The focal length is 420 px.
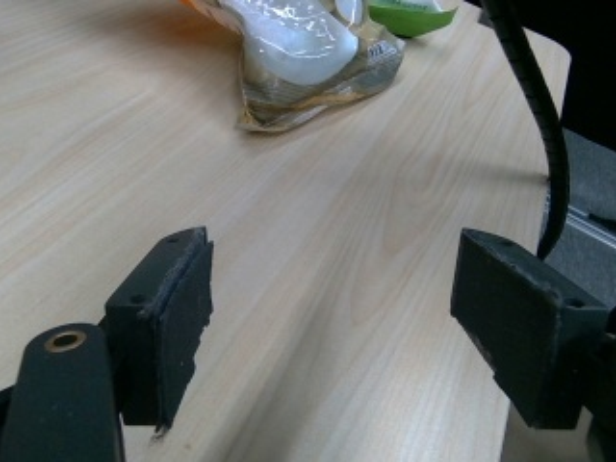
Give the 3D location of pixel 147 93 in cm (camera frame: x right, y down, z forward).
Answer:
(-9.0, -7.7, 23.2)

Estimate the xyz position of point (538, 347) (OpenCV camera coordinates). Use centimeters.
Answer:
(4.0, 2.0, 7.4)

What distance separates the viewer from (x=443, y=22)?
1.067 feet

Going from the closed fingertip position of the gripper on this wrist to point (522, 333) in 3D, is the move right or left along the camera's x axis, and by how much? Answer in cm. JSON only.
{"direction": "right", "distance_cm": 3.3}

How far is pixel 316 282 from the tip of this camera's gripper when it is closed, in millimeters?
70

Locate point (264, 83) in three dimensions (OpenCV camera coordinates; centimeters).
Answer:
(-2.4, -8.0, 22.6)

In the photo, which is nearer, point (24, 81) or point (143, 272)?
point (143, 272)

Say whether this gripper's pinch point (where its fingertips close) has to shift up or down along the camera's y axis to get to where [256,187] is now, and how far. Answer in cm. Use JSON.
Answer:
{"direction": "up", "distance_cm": 2.9}

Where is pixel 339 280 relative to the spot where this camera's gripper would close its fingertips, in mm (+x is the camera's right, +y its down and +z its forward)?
(7, 14, 71)

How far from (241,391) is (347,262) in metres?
0.07

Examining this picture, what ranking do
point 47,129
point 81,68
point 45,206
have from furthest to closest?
point 81,68, point 47,129, point 45,206

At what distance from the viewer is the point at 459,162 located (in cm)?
25.8

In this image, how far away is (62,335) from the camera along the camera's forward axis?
2.62 inches

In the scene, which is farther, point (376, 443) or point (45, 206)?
point (45, 206)

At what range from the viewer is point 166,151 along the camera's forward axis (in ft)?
0.68

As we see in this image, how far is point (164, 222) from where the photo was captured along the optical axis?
18.3 cm

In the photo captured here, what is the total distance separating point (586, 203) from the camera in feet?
4.23

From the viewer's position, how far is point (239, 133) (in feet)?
0.75

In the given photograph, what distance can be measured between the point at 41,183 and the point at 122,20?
5.84 inches

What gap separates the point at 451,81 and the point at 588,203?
1.23 m

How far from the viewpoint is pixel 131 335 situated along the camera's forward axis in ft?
0.22

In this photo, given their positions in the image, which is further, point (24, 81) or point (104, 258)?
point (24, 81)

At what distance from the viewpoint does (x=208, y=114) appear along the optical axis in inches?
9.14

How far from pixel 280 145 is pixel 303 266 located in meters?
0.08

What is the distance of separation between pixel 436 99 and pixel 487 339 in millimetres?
243

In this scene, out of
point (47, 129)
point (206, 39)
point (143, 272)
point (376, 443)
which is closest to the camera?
point (143, 272)

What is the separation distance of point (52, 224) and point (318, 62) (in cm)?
16.0
